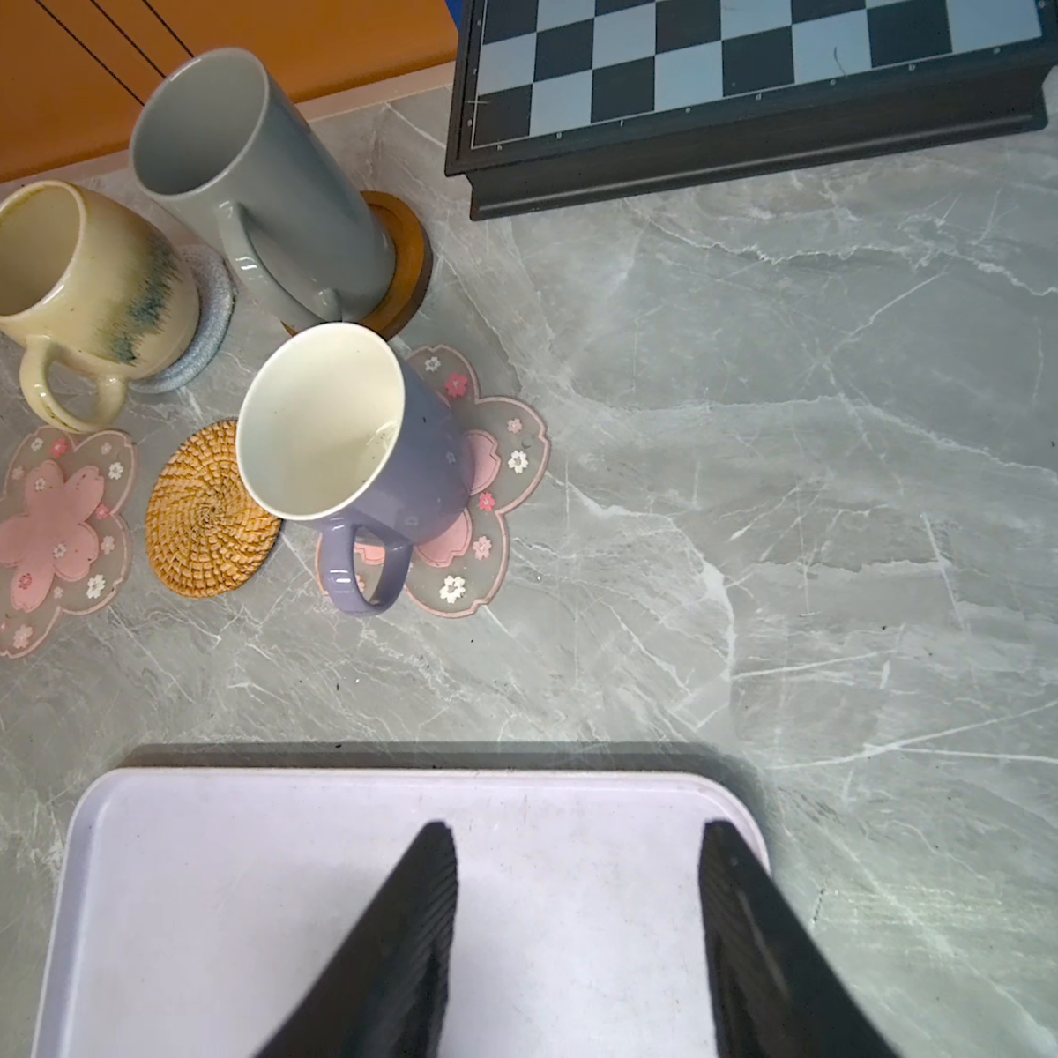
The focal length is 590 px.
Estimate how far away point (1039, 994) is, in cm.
22.5
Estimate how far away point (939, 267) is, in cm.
29.8
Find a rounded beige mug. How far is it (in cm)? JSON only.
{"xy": [81, 280], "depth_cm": 32.7}
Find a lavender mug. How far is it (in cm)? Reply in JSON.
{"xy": [352, 453], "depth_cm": 33.4}
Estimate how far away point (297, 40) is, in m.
0.434
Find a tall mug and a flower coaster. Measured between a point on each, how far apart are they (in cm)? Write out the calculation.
Tall mug: pixel (310, 233), depth: about 31.2 cm
Flower coaster: pixel (458, 567), depth: about 32.6 cm
Offset across the image: about 18.0 cm
Depth offset = 32.6 - 31.2 = 1.4 cm
Distance = sqrt(offset across the image^2 + depth offset^2) = sqrt(18.0^2 + 1.4^2) = 18.1 cm
